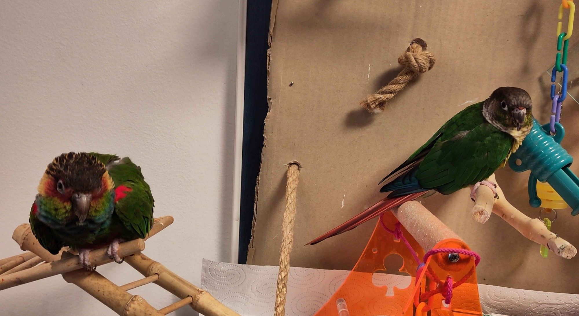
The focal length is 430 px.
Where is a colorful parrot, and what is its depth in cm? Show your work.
Position in the image: (456, 154)
Edge pixels: (309, 243), (529, 104)
Span in the image = sqrt((529 - 309)**2 + (243 - 104)**2) = 260 px
Physical span ~ 22.6 cm
Depth = focal length * physical span / span in the image = 430 * 22.6 / 260 = 37.4 cm
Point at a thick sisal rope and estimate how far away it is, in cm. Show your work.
Position in the image: (409, 72)
Edge pixels: (368, 111), (426, 45)
Span in the image = sqrt((426 - 368)**2 + (111 - 45)**2) = 88 px
Physical span ~ 8.8 cm
Depth = focal length * physical span / span in the image = 430 * 8.8 / 88 = 43.0 cm
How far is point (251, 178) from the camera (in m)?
0.49
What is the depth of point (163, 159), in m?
0.48
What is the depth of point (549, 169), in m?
0.38
